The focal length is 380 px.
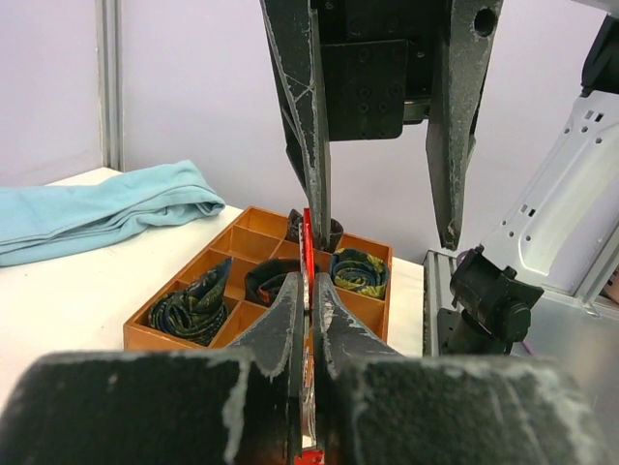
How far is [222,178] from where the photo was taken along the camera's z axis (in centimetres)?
81.3

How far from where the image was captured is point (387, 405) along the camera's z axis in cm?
3.6

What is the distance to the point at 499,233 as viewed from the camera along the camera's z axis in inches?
16.29

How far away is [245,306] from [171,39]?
57.8 cm

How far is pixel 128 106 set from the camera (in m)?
0.804

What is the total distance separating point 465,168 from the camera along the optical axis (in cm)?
13.6

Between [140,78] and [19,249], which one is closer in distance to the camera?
[19,249]

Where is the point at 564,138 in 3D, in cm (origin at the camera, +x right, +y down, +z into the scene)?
(25.0, -9.4, 37.5)

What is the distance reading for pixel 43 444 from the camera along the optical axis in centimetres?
3.0

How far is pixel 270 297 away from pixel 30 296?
281 mm

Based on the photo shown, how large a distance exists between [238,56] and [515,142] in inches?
20.68

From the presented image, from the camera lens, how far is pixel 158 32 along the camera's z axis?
28.55 inches

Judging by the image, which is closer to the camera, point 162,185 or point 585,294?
point 162,185

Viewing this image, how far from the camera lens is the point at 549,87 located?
0.605m

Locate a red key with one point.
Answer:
(308,237)

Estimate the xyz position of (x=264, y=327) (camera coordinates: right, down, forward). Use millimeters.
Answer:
(-12, 23, 92)

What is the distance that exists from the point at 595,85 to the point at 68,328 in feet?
1.937

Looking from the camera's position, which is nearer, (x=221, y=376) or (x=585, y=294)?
(x=221, y=376)
